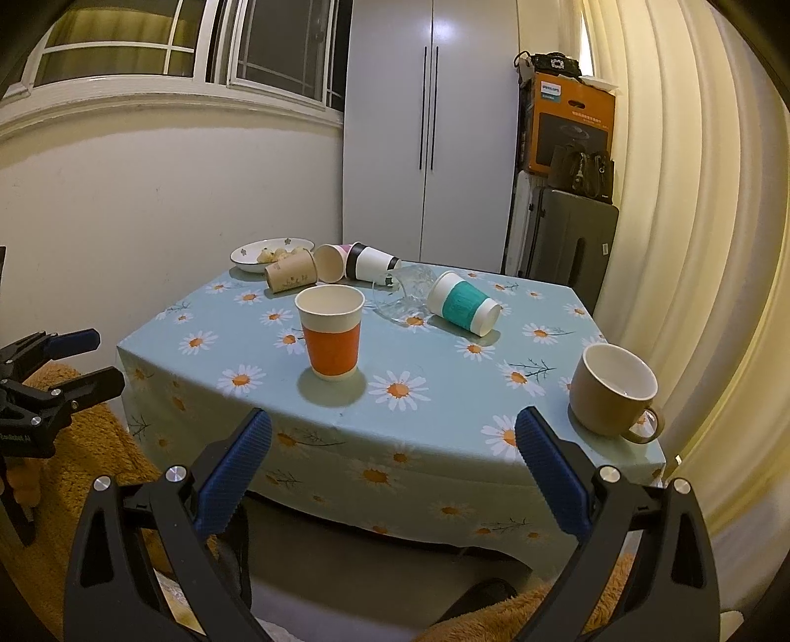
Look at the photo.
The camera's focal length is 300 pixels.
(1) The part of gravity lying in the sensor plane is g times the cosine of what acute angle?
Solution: About 30°.
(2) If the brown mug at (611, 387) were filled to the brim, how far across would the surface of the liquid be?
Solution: About 9.1 centimetres.
